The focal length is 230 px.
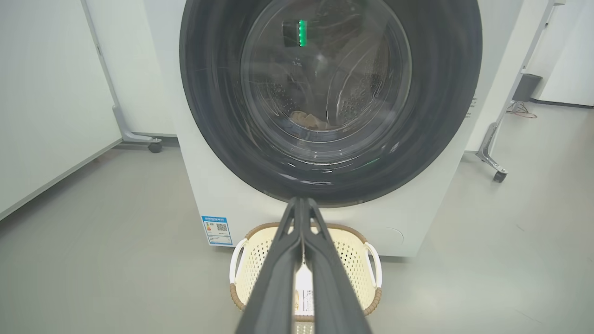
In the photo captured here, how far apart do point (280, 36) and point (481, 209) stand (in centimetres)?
96.9

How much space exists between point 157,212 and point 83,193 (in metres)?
0.36

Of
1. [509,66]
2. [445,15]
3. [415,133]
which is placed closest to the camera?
[445,15]

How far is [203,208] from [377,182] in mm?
424

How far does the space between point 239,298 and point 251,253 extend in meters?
0.13

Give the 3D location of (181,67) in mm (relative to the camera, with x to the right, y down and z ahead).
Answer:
(-198, -191, 381)

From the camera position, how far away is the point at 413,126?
0.41 metres

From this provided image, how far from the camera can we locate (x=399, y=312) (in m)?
0.53

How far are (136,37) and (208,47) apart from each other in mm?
828

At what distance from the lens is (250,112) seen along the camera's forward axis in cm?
45.1

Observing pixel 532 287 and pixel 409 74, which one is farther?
pixel 532 287

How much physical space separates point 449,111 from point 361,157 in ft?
0.56

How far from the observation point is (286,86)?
1.449 ft

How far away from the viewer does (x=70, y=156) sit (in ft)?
2.77

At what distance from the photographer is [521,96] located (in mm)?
2365

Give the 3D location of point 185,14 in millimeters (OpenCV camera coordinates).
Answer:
(-172, -252, 336)

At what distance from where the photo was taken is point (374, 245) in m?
0.61

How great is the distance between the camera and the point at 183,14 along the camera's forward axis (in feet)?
1.10

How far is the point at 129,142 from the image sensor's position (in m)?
1.19

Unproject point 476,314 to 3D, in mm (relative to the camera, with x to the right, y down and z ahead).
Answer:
(436, 332, 530)

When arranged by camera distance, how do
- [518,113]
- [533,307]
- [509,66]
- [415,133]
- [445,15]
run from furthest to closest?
[518,113], [509,66], [533,307], [415,133], [445,15]

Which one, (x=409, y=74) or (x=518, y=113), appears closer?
(x=409, y=74)

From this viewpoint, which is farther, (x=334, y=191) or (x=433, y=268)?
(x=433, y=268)
